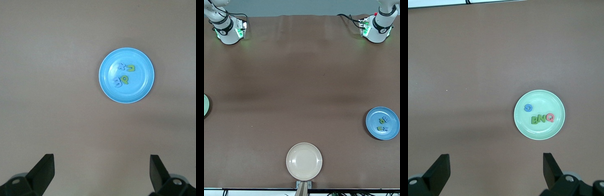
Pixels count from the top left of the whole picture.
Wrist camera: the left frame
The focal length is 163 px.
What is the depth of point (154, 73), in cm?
60.5
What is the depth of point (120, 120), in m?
0.65
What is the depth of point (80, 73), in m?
0.62
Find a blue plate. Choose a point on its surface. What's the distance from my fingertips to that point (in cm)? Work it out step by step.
Where the fingertips would meet: at (101, 163), depth: about 16.4 cm
Blue plate: at (142, 90), depth: about 60.2 cm
Ahead = object depth - fingertip depth = 60.2 - 16.4 = 43.8 cm
Right of the fingertips: about 12.2 cm
Down from the fingertips: about -10.5 cm
Total distance = sqrt(ahead^2 + right^2 + down^2) = sqrt(43.8^2 + 12.2^2 + (-10.5)^2) = 46.7 cm
